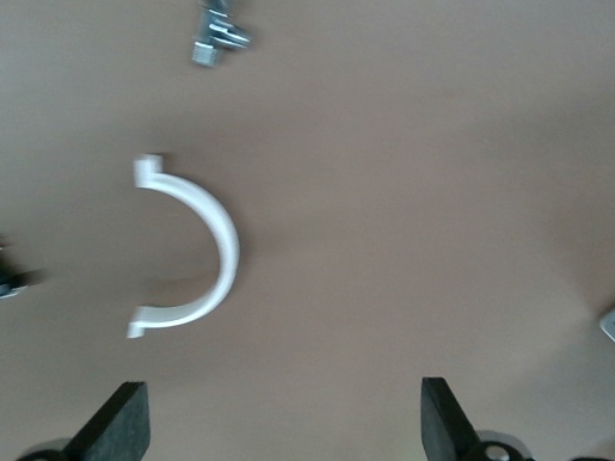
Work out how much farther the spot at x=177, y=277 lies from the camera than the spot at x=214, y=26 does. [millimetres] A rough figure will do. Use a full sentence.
The front-to-back separation from the spot at x=214, y=26 back to the spot at x=177, y=277 is 110 mm.
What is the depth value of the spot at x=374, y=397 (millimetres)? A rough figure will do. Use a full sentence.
From where the picture was taken, the spot at x=374, y=397 is about 554 mm away.
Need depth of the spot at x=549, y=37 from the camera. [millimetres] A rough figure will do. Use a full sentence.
The depth of the spot at x=549, y=37 is 392 mm.
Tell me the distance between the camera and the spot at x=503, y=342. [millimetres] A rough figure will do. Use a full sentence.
The spot at x=503, y=342 sits 525 mm from the camera.
